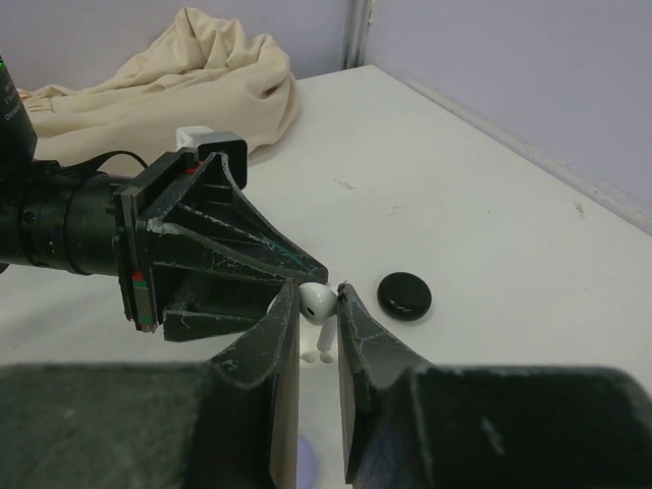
**Question:** Does the black disc seen at (x=403, y=294) or the white earbud seen at (x=318, y=301) sit farther from the camera?
A. the black disc
B. the white earbud
**Answer:** A

